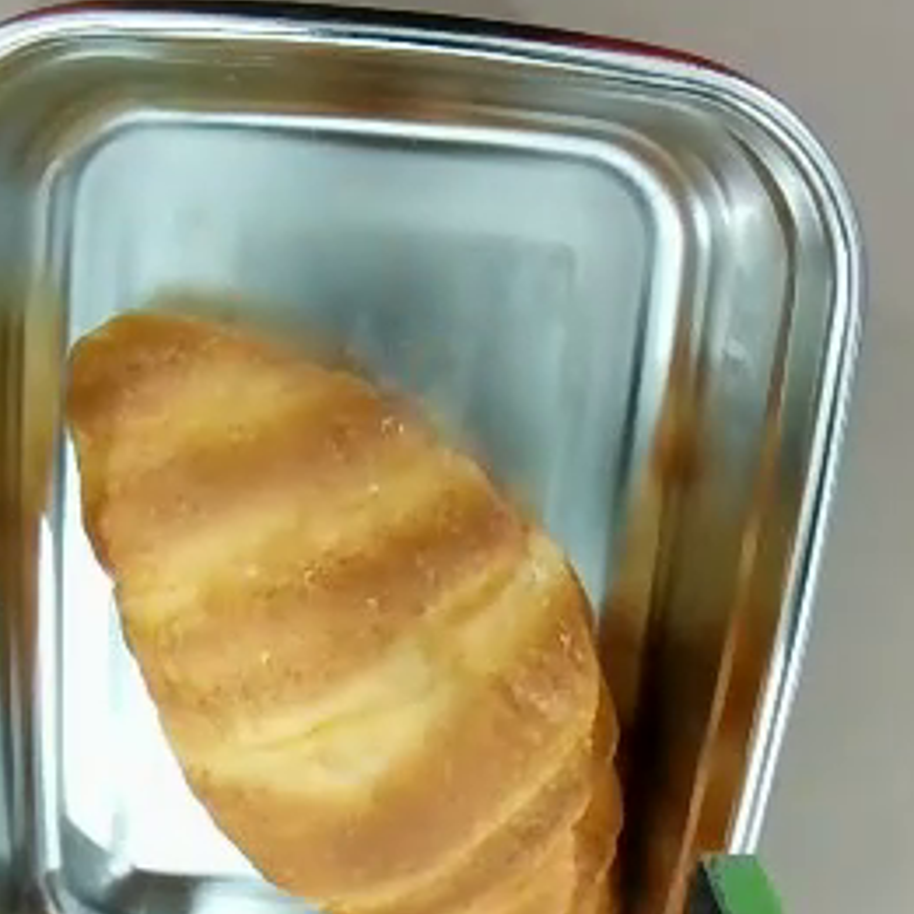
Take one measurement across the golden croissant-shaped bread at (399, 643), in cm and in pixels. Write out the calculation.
Actual span ≈ 6.6 cm
Opposite edges: (169, 739), (573, 571)
Span in pixels = √((573 − 169)² + (739 − 571)²) = 438 px
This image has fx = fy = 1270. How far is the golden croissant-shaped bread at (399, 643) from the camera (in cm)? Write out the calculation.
Distance from the camera = focal length × actual span / span in pixels = 1270 × 6.6 / 438 = 19.1 cm
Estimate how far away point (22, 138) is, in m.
0.179
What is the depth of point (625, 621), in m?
0.217
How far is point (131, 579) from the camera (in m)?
0.184
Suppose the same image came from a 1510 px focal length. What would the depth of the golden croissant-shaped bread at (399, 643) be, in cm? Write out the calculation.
Distance from the camera = focal length × actual span / span in pixels = 1510 × 6.6 / 438 = 22.8 cm
